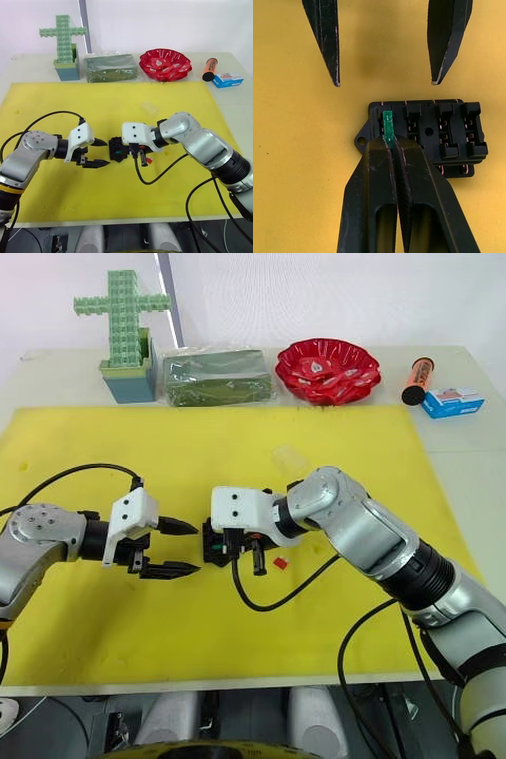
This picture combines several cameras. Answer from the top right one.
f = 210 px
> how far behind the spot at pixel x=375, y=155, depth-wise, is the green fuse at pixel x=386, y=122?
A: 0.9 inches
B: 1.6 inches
B
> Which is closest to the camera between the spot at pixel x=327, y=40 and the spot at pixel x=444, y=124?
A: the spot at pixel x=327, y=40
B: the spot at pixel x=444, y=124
A
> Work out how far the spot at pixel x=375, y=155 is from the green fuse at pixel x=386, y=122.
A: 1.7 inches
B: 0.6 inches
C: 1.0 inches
A
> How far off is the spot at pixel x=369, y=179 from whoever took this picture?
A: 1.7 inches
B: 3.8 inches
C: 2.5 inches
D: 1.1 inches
C
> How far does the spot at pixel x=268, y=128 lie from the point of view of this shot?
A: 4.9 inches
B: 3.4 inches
A
